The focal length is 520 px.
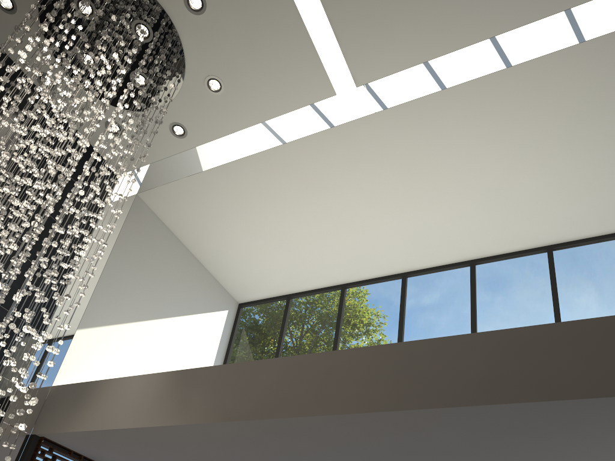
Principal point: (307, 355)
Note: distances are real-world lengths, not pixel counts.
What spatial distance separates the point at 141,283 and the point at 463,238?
152 inches

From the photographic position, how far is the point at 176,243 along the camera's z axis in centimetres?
684

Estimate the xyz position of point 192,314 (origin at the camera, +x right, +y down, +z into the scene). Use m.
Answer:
(-1.55, -0.55, 6.97)

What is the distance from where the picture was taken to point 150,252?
20.9 ft

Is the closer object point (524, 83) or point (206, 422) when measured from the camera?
point (206, 422)

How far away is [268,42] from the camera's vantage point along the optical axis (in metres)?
4.49

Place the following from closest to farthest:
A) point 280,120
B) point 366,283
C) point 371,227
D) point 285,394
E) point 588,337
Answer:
1. point 588,337
2. point 285,394
3. point 280,120
4. point 371,227
5. point 366,283

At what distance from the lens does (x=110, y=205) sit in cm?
445

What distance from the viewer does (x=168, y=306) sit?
657cm

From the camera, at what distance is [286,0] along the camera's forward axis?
4.18 meters

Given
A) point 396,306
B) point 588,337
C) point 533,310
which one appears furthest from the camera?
point 396,306

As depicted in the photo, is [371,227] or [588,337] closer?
[588,337]

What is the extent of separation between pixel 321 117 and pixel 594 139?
2.56 m

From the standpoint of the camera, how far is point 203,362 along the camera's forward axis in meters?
7.07

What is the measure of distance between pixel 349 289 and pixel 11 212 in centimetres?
408

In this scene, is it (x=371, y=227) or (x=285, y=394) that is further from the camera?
(x=371, y=227)

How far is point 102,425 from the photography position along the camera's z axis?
14.2ft

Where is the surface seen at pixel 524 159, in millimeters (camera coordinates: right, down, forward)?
(2133, -1927, 5101)

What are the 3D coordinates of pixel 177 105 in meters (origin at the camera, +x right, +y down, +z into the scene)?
(-1.29, -2.48, 5.16)

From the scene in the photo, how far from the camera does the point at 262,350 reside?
286 inches

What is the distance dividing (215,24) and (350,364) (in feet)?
10.5

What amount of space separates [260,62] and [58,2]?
170 centimetres

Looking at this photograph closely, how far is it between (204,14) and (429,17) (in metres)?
1.86
